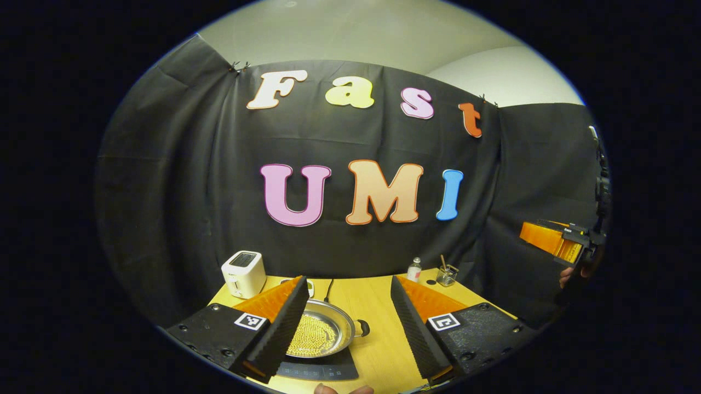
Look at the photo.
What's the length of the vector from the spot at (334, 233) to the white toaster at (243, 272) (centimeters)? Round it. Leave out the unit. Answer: 41
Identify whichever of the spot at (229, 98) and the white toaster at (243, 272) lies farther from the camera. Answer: spot at (229, 98)
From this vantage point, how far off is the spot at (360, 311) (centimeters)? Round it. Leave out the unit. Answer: 52
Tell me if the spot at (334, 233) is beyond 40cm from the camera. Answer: yep
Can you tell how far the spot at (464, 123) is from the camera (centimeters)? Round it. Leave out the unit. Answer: 74
